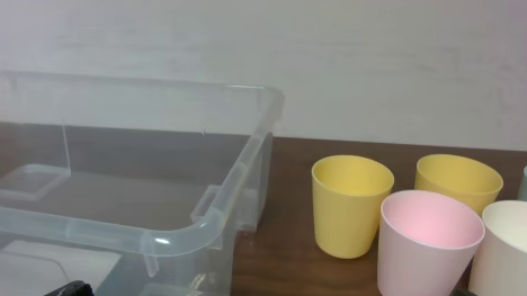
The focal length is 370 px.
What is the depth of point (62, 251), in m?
0.20
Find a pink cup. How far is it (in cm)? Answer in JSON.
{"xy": [430, 227], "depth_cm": 32.2}
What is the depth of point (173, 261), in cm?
18.4
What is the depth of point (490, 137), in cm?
56.0
